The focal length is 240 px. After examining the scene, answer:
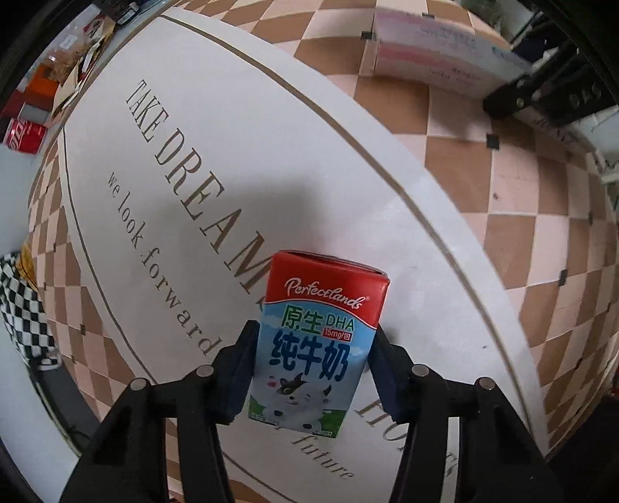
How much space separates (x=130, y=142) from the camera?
0.466ft

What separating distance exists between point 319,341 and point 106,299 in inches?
7.57

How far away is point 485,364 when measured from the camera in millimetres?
115

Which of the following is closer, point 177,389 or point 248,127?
point 177,389

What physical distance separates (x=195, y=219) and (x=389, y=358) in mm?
134

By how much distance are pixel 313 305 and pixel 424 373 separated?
0.172 feet

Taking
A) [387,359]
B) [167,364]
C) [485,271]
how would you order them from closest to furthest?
[387,359] → [485,271] → [167,364]

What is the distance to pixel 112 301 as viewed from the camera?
0.497ft

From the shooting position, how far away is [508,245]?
0.116 m

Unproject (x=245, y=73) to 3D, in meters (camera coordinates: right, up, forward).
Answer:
(-0.044, 0.138, 0.131)

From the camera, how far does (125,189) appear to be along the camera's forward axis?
144 millimetres

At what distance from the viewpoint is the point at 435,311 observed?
12.0 centimetres

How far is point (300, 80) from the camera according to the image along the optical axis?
0.413 ft

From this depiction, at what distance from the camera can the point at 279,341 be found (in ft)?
0.317

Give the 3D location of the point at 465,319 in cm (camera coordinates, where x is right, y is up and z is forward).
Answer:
(9.9, -3.7, 11.8)

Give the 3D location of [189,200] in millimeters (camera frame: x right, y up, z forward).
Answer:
(-76, 39, 138)

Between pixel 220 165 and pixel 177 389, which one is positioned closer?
pixel 177 389

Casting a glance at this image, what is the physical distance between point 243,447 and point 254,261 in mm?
155

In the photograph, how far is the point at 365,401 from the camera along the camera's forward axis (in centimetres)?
12.7

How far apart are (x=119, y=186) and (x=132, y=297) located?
0.304 feet

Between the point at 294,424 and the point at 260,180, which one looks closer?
the point at 294,424

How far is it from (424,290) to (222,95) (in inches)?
7.40

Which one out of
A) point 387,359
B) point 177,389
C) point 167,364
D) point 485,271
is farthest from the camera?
point 167,364
